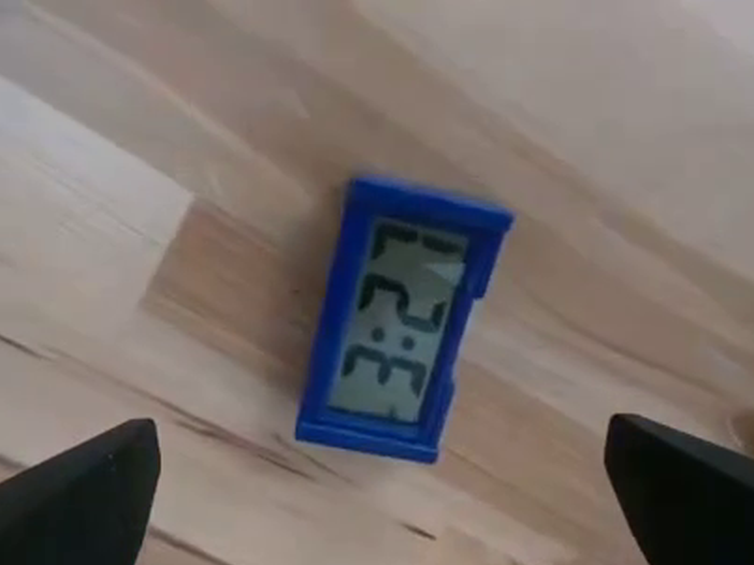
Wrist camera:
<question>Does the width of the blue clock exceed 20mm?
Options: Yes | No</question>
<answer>Yes</answer>
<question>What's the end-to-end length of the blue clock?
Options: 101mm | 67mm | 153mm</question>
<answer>67mm</answer>
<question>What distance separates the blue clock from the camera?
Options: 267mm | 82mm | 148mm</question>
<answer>148mm</answer>
